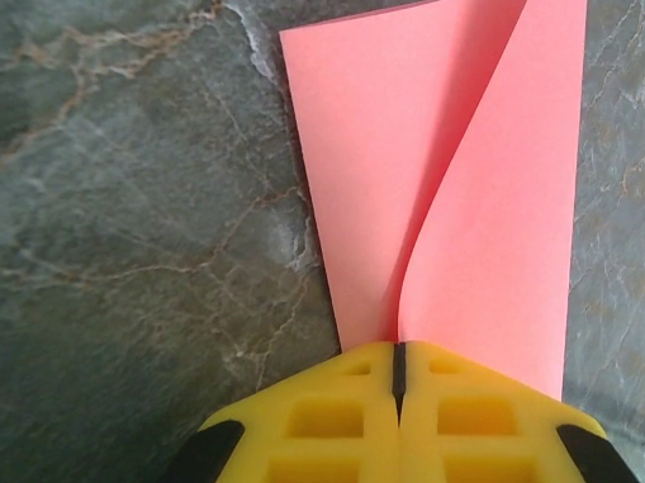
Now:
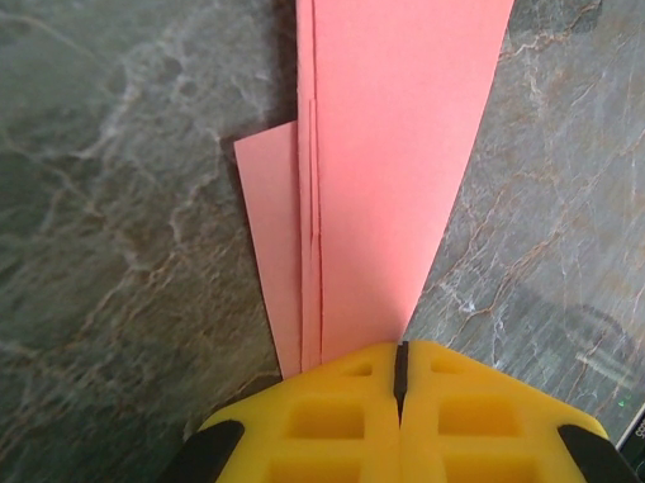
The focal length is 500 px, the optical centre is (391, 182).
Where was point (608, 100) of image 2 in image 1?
[586, 342]
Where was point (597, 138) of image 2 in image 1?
[581, 369]
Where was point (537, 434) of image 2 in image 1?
on the gripper
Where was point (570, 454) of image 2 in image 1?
on the gripper
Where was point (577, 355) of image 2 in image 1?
out of view
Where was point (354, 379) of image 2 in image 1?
on the gripper
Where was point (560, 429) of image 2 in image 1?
on the gripper
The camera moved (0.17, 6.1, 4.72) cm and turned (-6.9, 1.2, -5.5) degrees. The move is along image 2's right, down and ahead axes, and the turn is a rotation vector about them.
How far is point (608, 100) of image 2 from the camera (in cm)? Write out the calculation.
Same point in image 1: (586, 342)
Lens distortion: small
Corrected for the turn = (586, 342) rotated by (6.9, -1.2, 5.5) degrees = (555, 293)
Disparity in y = 293 − 100 = 193 px
Pixels from centre = 293 − 182 = 111 px
Depth = (focal length × move down − pixels from centre × move ahead) / disparity = (500 × 6.1 − 111 × 4.72) / 193 = (3050 − 523.92) / 193 = 2526.08 / 193 = 13.1 cm
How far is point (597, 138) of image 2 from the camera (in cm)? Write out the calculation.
Same point in image 1: (581, 369)
Lens distortion: small
Corrected for the turn = (581, 369) rotated by (6.9, -1.2, 5.5) degrees = (547, 318)
Disparity in y = 318 − 138 = 180 px
Pixels from centre = 318 − 182 = 136 px
Depth = (focal length × move down − pixels from centre × move ahead) / disparity = (500 × 6.1 − 136 × 4.72) / 180 = (3050 − 641.92) / 180 = 2408.08 / 180 = 13.4 cm
